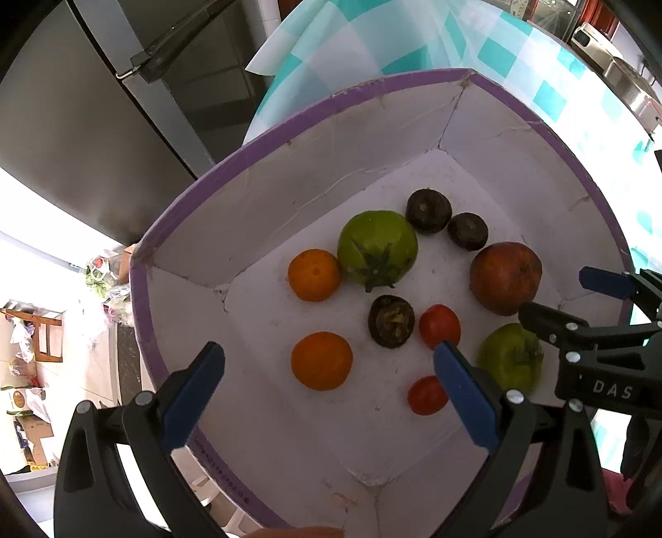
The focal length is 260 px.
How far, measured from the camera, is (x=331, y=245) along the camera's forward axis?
236 mm

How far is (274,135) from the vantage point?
0.432 ft

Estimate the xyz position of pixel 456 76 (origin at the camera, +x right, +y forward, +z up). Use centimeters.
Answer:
(11.2, 15.5, 17.5)

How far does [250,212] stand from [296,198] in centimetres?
4.2

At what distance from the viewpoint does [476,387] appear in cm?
7.0

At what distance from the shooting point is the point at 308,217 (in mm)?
230

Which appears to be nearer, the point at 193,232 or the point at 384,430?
the point at 193,232

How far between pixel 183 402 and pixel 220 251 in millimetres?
133

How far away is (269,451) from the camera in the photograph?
0.13 meters

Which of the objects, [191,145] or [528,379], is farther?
[191,145]

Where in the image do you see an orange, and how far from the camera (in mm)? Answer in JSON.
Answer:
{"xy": [314, 274], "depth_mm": 198}

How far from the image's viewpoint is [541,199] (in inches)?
7.15

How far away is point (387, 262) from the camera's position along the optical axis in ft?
0.57

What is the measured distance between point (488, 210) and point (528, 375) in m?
0.18

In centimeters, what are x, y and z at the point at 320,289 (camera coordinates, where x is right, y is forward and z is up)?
(-0.8, 20.1, -1.2)

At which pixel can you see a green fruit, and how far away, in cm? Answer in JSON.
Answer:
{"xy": [377, 247], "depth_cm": 17.1}

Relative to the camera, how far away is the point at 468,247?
20.7 centimetres

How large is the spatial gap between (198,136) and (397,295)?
457 millimetres

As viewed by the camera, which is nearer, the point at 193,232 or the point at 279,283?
the point at 193,232
